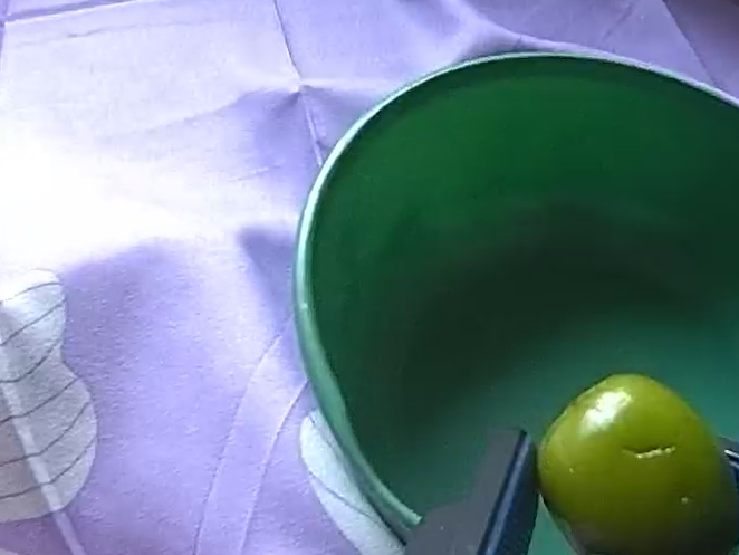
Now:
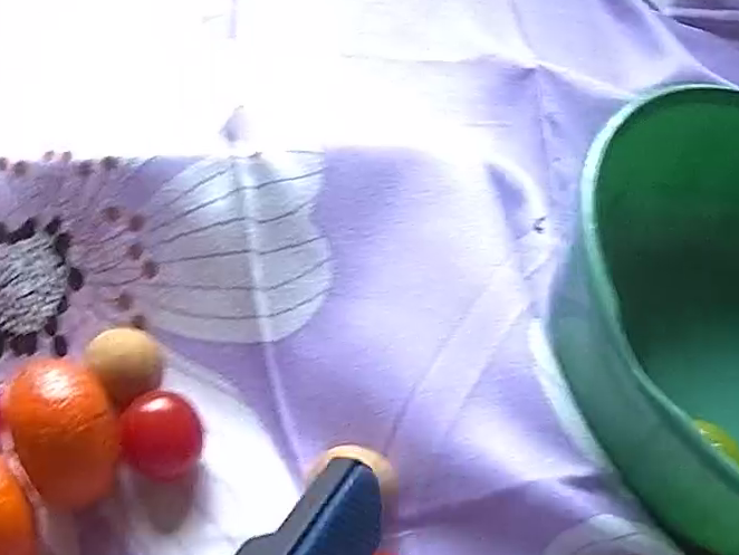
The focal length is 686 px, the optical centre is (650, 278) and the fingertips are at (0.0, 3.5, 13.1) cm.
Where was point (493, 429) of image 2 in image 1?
out of view
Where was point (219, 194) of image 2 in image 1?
out of view
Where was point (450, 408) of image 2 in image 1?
[234, 549]
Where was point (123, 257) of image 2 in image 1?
out of view
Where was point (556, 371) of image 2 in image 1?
[343, 474]
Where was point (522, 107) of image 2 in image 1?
[294, 140]
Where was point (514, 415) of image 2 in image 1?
[301, 545]
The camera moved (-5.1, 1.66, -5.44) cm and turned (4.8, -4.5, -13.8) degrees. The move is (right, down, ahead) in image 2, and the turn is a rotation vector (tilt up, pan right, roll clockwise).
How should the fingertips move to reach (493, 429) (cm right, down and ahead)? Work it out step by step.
In image 1: out of view, so can't triangulate
Depth by eye ≈ 20.1 cm
Right of the camera ≈ -4.8 cm
Down from the camera ≈ 4.6 cm
Offset = (right, down, depth) − fingertips = (-4.8, 4.6, 20.1) − (0.0, 3.5, 13.1) = (-4.8, 1.1, 7.0) cm
Is that point where the fingertips would close? no
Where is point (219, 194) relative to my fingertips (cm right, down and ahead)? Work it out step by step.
In image 1: out of view, so can't triangulate
Depth by eye ≈ 20.1 cm
Right of the camera ≈ -14.8 cm
Down from the camera ≈ -2.9 cm
Offset = (right, down, depth) − fingertips = (-14.8, -2.9, 20.1) − (0.0, 3.5, 13.1) = (-14.8, -6.4, 7.0) cm
Is that point where the fingertips would close? no
